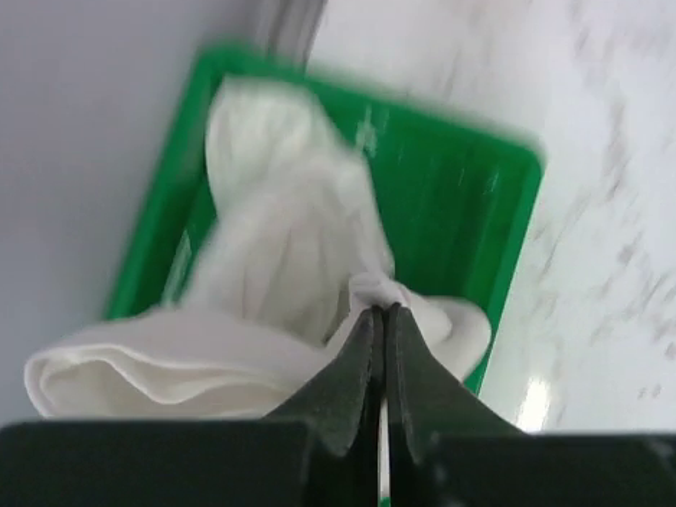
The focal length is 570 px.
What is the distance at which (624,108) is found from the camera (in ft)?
1.452

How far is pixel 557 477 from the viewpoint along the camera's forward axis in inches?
1.22

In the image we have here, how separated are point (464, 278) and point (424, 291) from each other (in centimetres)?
3.3

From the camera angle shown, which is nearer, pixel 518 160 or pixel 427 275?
pixel 518 160

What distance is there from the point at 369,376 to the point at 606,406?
1.320ft

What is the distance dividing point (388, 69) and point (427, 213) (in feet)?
0.395

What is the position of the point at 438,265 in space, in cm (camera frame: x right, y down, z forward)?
(7.9, 0.9, 43.6)

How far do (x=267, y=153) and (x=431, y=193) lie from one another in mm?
130

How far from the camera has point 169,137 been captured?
38.6cm

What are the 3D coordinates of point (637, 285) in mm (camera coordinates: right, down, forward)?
(241, 26, 433)

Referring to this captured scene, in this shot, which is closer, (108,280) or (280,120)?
(108,280)

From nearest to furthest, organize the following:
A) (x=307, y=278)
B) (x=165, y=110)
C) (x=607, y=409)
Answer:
(x=165, y=110), (x=307, y=278), (x=607, y=409)

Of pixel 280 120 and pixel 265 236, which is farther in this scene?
pixel 280 120

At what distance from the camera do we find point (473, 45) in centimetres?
44.9

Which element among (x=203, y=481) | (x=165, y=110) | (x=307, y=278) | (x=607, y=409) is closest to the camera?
(x=203, y=481)

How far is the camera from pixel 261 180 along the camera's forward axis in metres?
0.415

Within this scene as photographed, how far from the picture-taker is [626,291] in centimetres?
43.2

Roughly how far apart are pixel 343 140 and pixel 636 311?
10.64 inches

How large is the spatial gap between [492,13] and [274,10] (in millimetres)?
177

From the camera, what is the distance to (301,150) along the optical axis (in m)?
0.416

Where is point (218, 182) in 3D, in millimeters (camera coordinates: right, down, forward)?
(-89, -54, 433)

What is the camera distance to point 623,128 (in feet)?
1.449

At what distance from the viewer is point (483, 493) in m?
0.031
